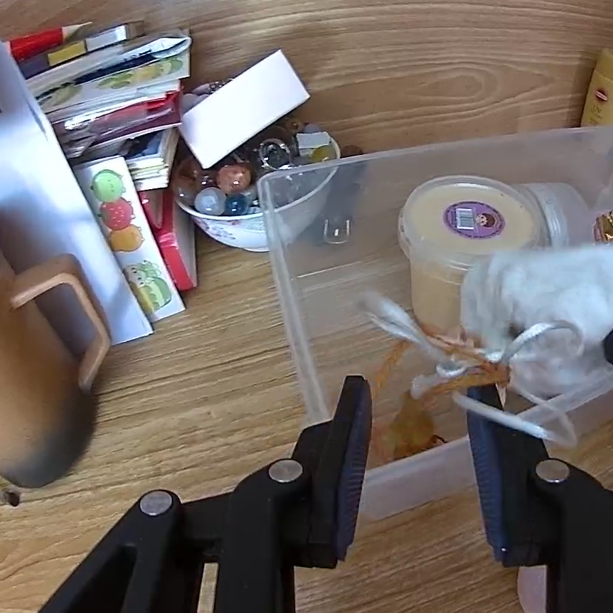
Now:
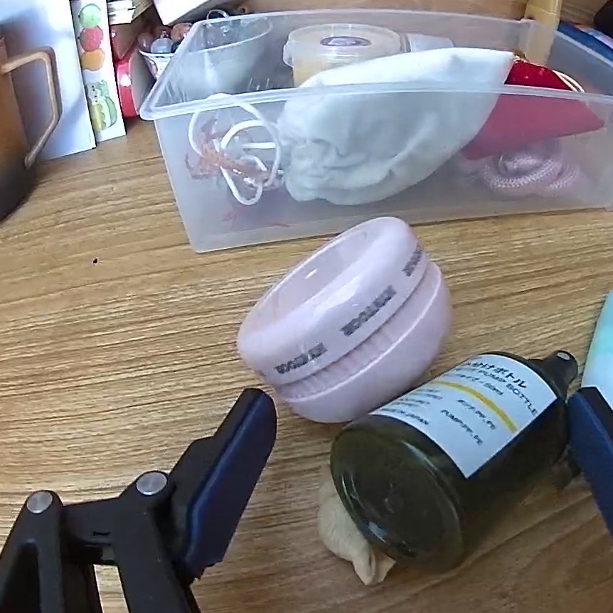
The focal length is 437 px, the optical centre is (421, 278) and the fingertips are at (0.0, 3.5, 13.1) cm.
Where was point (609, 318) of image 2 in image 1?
out of view
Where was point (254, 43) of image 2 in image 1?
[327, 184]
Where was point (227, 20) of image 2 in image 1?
[294, 167]
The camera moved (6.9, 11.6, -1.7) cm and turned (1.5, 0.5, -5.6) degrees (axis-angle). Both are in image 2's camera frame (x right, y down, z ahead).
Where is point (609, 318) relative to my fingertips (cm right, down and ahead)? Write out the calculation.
Match in image 1: out of view, so can't triangulate
Depth ≈ 16.9 cm
Right of the camera ≈ 7.8 cm
Down from the camera ≈ 1.7 cm
Offset = (right, down, depth) - fingertips = (7.8, 1.7, 16.9) - (0.0, 3.5, 13.1) = (7.8, -1.8, 3.8) cm
Is that point where the fingertips would close? no
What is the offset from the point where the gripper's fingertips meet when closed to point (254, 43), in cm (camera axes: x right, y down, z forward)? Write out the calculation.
Match in image 1: (327, 184)
Lens distortion: too large to triangulate
Depth ≈ 25.1 cm
Right of the camera ≈ -11.4 cm
Down from the camera ≈ -16.0 cm
Offset = (right, down, depth) - fingertips = (-11.4, -16.0, 25.1) - (0.0, 3.5, 13.1) = (-11.4, -19.5, 12.0) cm
Is that point where the fingertips would close? no
